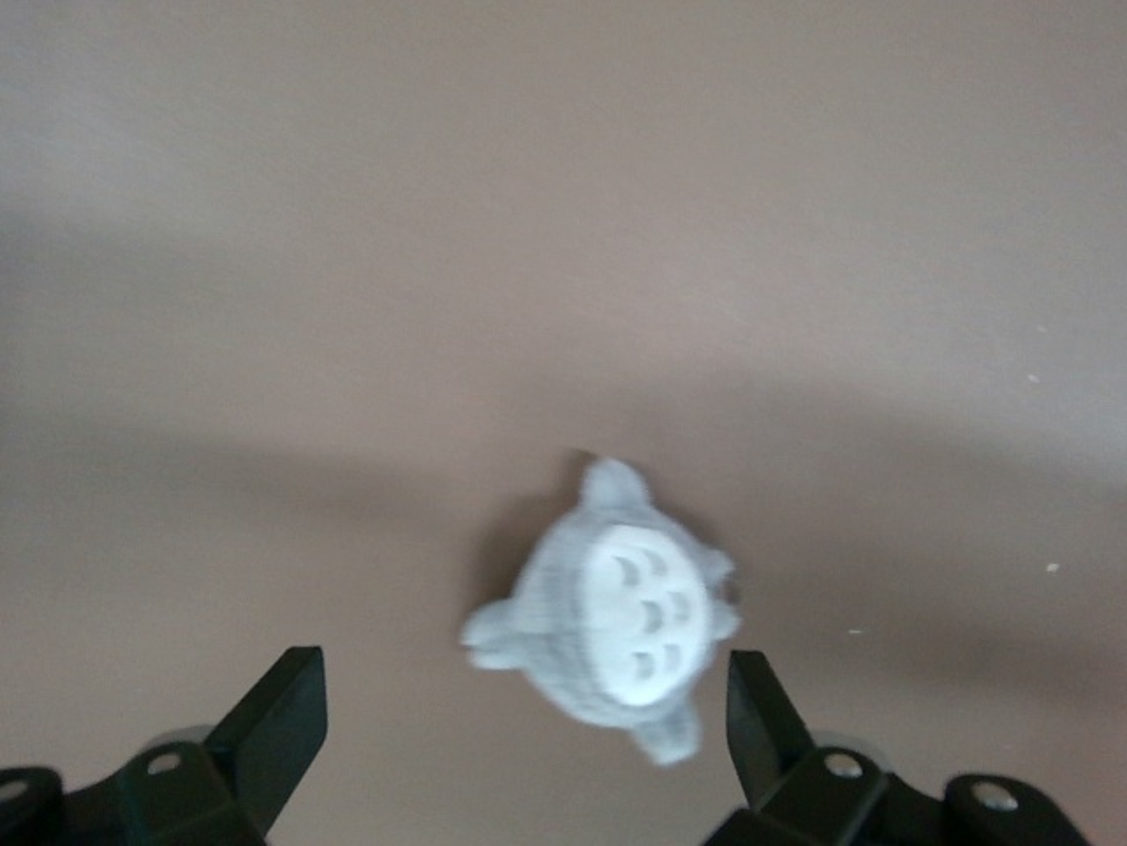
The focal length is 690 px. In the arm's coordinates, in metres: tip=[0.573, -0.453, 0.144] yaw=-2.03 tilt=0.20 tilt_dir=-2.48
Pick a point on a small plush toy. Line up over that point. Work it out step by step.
Small plush toy: at (611, 621)
Going straight down, the gripper lands at: (486, 515)
Offset right in the picture: about 0.044 m
Offset up in the picture: about -0.030 m
Picture right, in the arm's axes = (cos(yaw), sin(yaw)) = (cos(-2.03), sin(-2.03)) = (-0.443, -0.896)
Picture up, in the arm's axes = (-sin(yaw), cos(yaw)) = (0.896, -0.443)
Move = offset right * picture right + offset up * picture up = 0.044 * (-0.443, -0.896) + (-0.030) * (0.896, -0.443) = (-0.046, -0.026) m
Goal = tip + move = (0.573, -0.453) + (-0.046, -0.026) = (0.527, -0.479) m
Distance to move = sqrt((-0.046)^2 + (-0.026)^2) = 0.053 m
Lined up already (within 0.02 m)? 0.053 >= 0.02, so no
